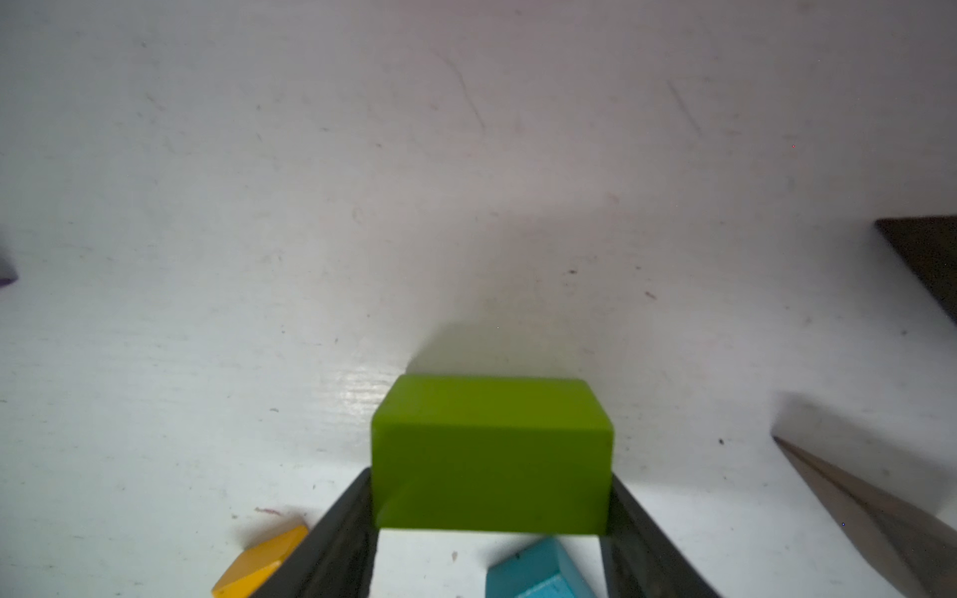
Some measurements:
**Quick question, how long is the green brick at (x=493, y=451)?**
6.0 cm

